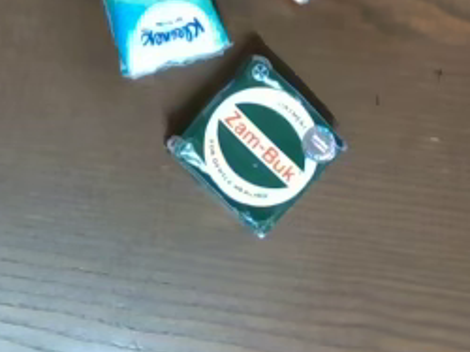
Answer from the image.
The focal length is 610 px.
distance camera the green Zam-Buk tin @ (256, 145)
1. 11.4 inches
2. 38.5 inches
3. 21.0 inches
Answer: 1.
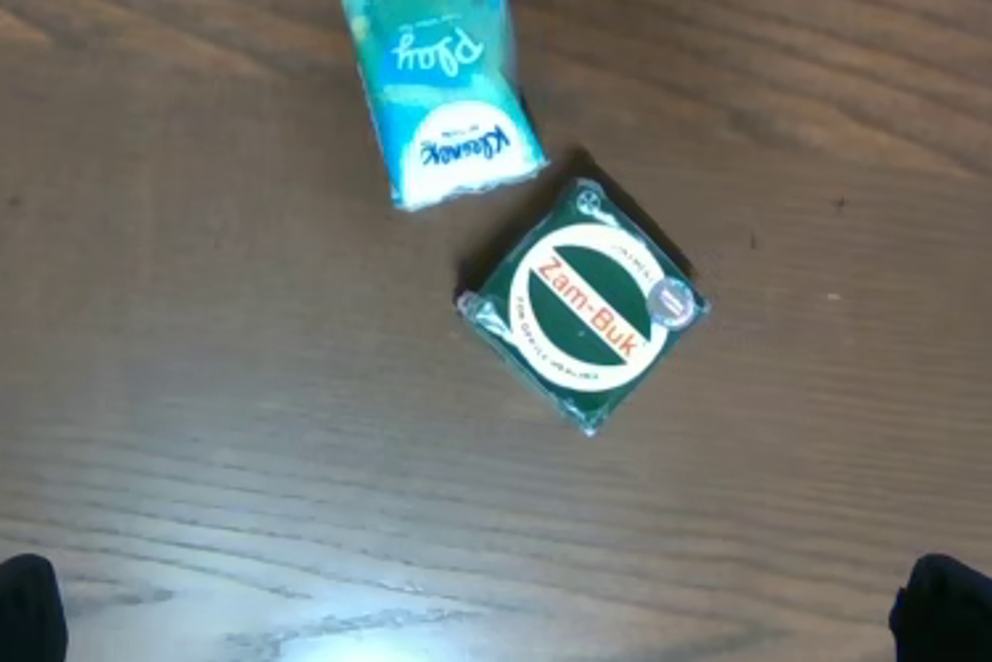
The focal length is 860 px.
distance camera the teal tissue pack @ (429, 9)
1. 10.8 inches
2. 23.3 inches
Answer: 1.
